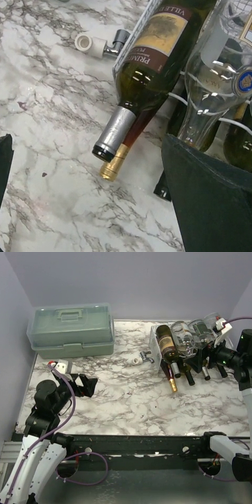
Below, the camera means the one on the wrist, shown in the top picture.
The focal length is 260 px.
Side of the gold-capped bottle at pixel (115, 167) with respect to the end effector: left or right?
right

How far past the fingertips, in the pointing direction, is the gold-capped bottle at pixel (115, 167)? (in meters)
0.109

